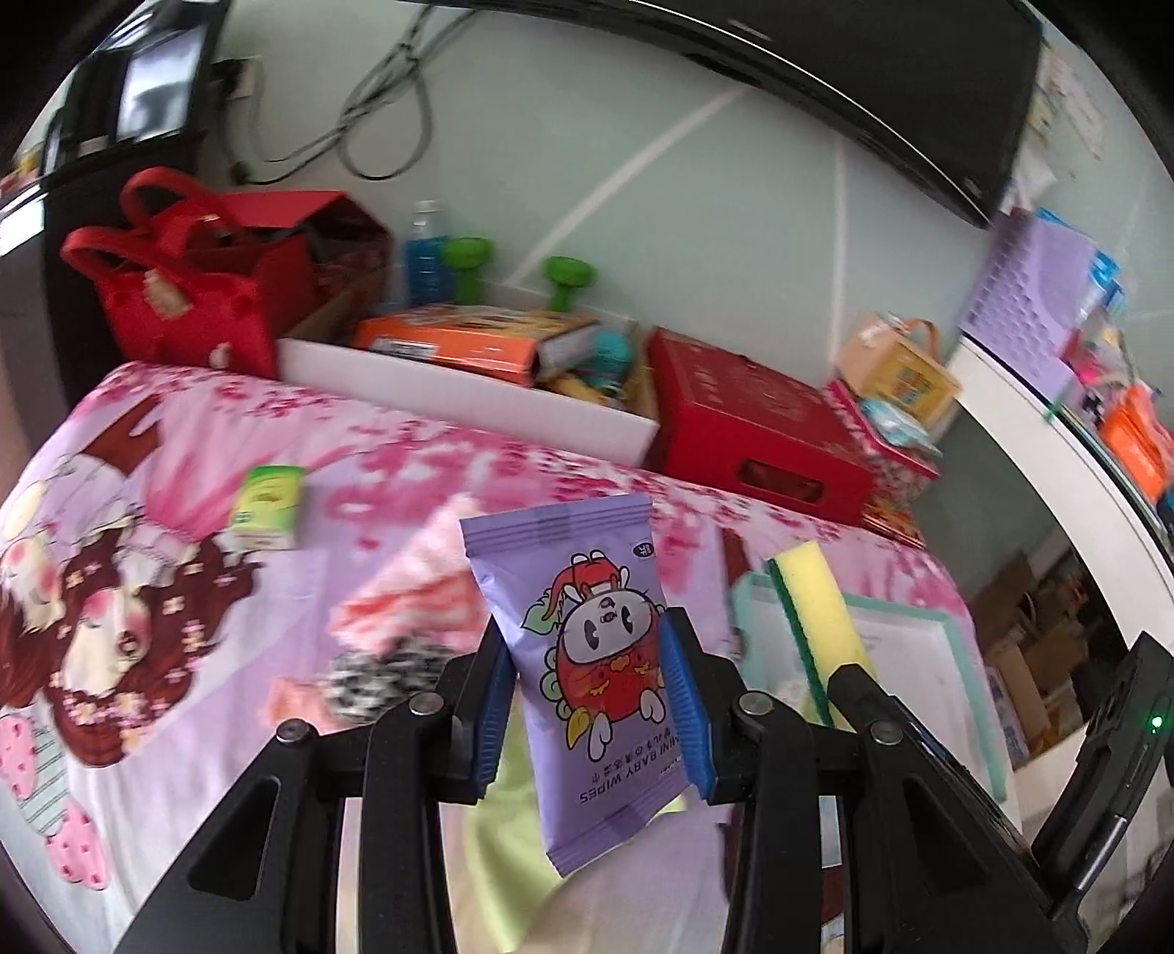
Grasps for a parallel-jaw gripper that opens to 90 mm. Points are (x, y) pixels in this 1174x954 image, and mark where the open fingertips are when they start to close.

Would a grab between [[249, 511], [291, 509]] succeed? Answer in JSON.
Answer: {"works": false, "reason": "too_narrow"}

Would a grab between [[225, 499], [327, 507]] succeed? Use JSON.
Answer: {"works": true}

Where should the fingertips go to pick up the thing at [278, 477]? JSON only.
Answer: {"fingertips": [[230, 509], [314, 511]]}

